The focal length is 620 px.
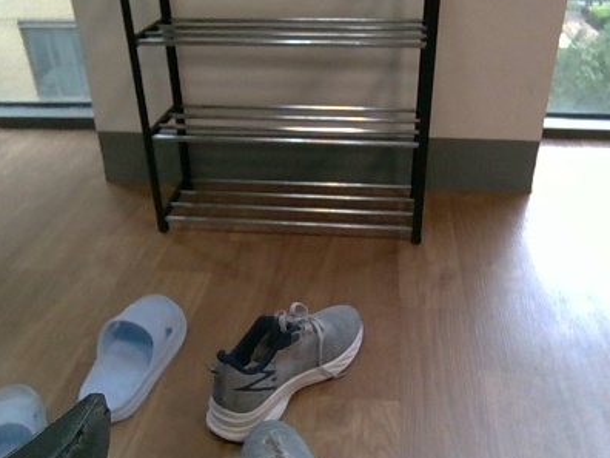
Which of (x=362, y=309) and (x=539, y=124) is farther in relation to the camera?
(x=539, y=124)

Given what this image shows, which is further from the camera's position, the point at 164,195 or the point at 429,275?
the point at 164,195

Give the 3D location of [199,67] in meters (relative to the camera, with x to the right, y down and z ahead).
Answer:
(-0.213, -0.326, 1.274)

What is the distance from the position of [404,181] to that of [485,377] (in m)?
0.614

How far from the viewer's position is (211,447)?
741 mm

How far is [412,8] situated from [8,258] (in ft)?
2.889

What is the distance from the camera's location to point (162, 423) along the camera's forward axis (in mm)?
774

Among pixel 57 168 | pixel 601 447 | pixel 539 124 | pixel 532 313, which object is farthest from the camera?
pixel 57 168

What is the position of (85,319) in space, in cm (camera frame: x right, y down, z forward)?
(-34.9, 14.5, 97.1)

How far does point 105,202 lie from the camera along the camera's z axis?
1359 mm

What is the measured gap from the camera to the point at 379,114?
1.269 m

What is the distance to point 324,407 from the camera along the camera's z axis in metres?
0.791

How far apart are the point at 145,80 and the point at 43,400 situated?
72.6 cm

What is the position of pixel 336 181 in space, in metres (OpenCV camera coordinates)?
(0.071, -0.105, 1.385)

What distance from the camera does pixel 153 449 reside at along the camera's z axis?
738 millimetres

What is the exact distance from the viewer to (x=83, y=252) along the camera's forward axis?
3.837ft

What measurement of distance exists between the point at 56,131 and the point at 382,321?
1259mm

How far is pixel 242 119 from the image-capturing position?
131.5 centimetres

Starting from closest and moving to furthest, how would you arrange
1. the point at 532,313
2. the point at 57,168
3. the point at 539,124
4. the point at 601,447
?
1. the point at 601,447
2. the point at 532,313
3. the point at 539,124
4. the point at 57,168

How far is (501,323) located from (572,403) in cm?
18.2

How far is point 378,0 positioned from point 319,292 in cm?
55.1

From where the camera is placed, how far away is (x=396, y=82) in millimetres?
1237

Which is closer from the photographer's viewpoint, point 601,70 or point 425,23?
point 425,23
